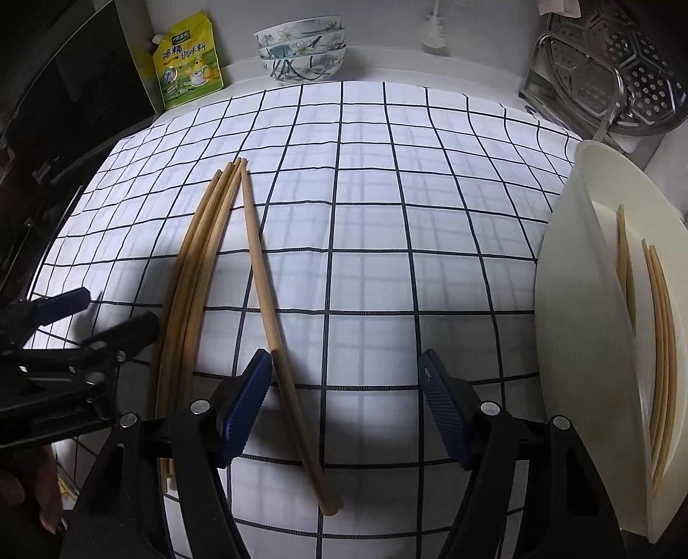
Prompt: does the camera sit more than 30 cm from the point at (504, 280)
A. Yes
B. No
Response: B. No

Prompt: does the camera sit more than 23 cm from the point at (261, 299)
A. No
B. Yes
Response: A. No

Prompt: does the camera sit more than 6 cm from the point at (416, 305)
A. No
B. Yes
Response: B. Yes

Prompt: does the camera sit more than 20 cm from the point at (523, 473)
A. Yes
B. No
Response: B. No

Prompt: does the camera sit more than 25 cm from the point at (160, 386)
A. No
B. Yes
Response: A. No

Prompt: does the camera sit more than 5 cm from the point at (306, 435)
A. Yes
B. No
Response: A. Yes

